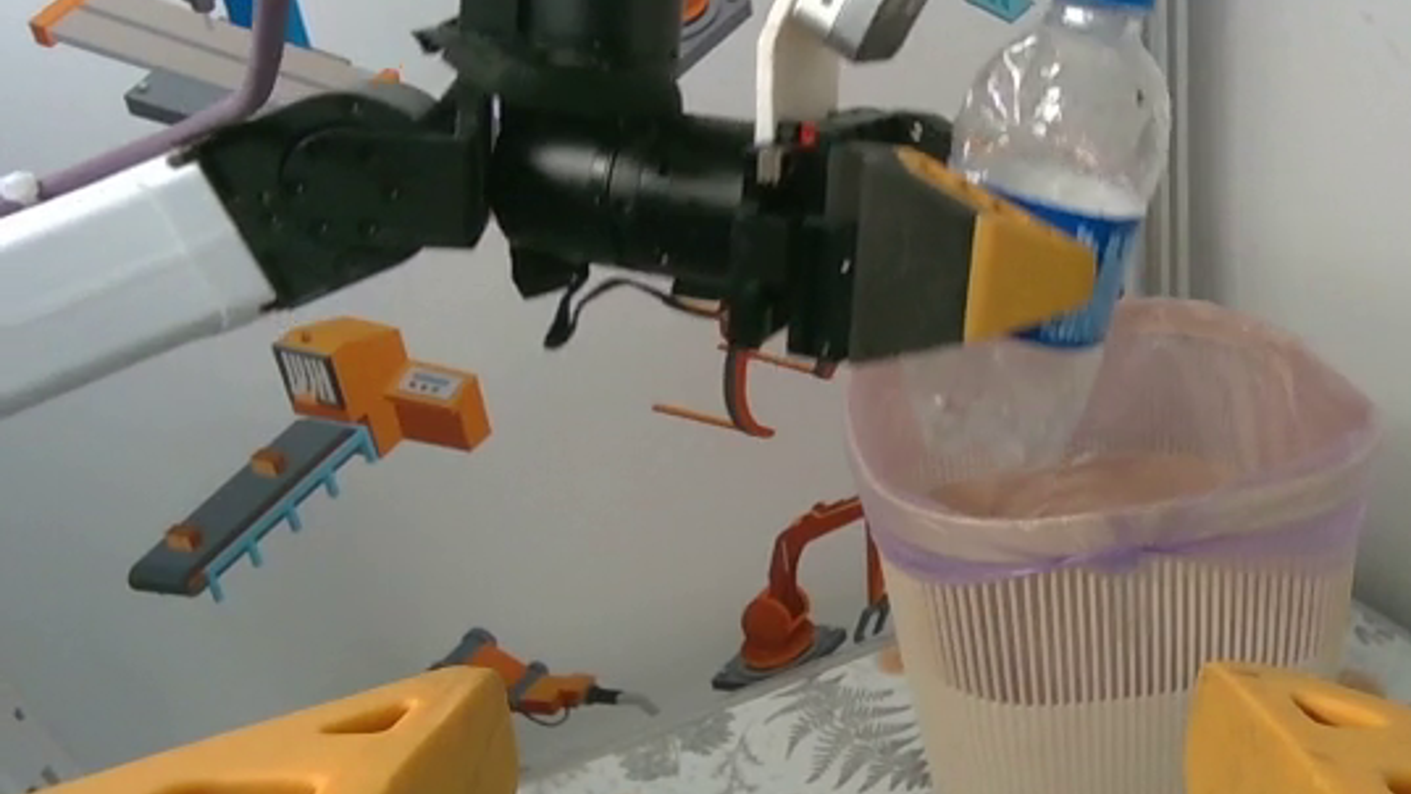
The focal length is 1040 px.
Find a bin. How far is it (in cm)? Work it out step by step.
Location: (1131, 629)
Edges: (909, 689), (1352, 585)
Span in pixels = sqrt((1352 - 909)**2 + (689 - 585)**2) = 455 px
Real span ~ 21.6 cm
Depth = focal length * real span / span in pixels = 1040 * 21.6 / 455 = 49.4 cm
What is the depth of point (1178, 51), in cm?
84.8
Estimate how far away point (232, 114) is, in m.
0.315
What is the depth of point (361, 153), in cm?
30.9
